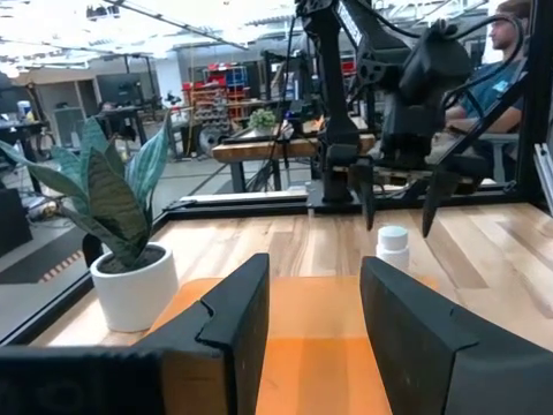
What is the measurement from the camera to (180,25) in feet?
15.655

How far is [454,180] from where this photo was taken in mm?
438

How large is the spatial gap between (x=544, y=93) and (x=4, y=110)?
474.9 centimetres

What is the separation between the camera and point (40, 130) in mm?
4003

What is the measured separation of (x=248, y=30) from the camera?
486.5cm

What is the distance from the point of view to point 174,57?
195.06 inches

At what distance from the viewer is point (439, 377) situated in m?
0.060

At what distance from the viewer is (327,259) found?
1.896 feet

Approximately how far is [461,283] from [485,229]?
19.5 centimetres

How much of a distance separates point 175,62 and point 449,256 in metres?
5.110

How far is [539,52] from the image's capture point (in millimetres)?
622

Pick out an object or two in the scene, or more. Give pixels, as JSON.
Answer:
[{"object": "seated person", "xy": [491, 81]}]

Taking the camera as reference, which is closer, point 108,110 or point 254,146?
point 254,146

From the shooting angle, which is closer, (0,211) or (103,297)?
(103,297)

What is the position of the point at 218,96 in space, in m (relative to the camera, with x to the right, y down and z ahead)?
(-0.738, -1.417, 4.781)

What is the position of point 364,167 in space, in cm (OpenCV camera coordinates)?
(10.9, -4.9, 45.8)

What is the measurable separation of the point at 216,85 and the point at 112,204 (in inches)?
183.87

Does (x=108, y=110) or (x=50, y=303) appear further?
(x=108, y=110)
